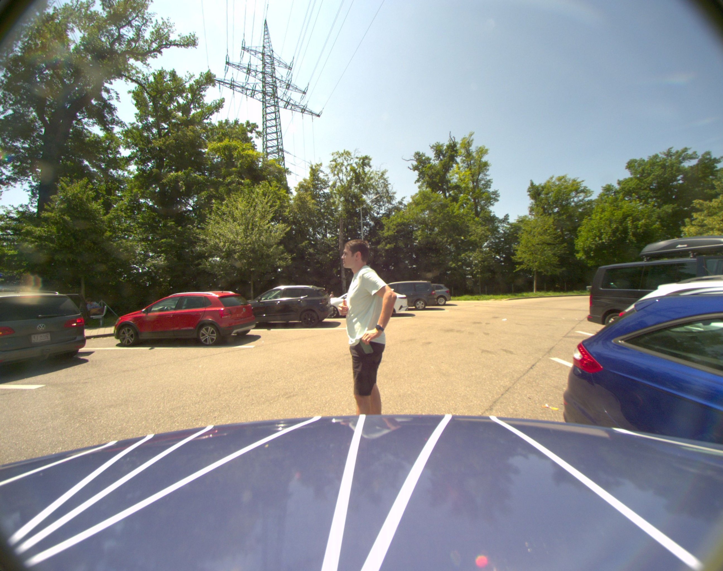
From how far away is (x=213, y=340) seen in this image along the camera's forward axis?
22.2 ft

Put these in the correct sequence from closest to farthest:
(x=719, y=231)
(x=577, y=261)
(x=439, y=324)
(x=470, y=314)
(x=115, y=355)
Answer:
(x=115, y=355)
(x=439, y=324)
(x=470, y=314)
(x=719, y=231)
(x=577, y=261)

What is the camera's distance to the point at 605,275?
270 inches

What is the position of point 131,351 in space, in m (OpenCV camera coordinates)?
(-6.51, 1.77, 7.14)

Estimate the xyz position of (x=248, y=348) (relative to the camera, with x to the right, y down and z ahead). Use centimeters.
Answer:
(-320, 168, 710)

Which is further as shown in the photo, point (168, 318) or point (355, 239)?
point (355, 239)

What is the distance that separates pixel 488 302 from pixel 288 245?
1751cm

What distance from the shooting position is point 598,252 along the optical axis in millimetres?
25238

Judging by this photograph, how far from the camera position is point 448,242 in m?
26.3

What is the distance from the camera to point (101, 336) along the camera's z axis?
8975 millimetres

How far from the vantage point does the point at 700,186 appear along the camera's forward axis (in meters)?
43.6

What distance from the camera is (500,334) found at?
799cm

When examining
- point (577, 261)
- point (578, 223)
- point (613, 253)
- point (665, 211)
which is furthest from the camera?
point (665, 211)

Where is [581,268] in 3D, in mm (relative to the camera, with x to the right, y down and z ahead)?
(31734, -2811, 36854)

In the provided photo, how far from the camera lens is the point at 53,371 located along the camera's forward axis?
556 cm

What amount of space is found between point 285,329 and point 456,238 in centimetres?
2197

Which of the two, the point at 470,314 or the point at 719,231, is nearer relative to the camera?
the point at 470,314

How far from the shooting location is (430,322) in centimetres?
1082

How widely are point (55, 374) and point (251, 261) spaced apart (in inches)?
446

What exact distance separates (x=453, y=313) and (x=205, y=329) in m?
11.4

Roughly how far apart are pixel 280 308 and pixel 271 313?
1.30ft

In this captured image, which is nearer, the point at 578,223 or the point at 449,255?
the point at 449,255

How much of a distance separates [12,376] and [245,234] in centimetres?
1226
